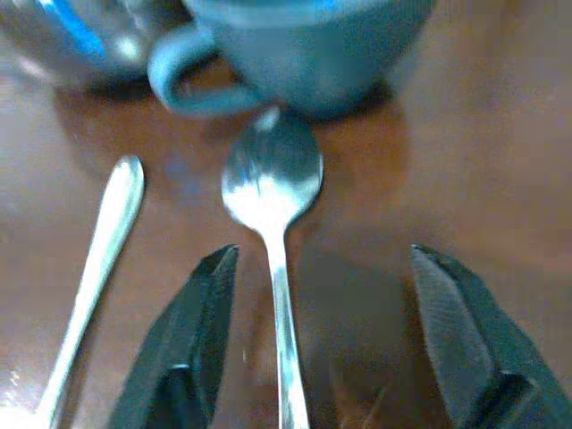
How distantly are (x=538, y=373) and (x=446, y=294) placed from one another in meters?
0.02

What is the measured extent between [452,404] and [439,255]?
36 mm

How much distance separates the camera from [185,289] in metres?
0.09

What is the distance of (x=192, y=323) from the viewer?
75 mm

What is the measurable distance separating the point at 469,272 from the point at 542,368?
0.084 feet

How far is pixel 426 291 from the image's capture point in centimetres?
9.8

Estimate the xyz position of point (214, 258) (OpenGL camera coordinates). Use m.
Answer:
(-0.019, -0.014, -0.099)

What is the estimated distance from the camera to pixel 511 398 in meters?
0.07

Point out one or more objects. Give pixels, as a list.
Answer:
- silver spoon [273, 184]

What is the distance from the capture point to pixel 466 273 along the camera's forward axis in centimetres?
8.7

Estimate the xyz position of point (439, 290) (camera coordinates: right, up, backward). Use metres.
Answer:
(0.038, -0.020, -0.090)

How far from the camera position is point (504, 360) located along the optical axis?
0.07 meters

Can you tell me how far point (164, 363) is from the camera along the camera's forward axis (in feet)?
0.22

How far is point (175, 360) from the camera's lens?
0.07 metres
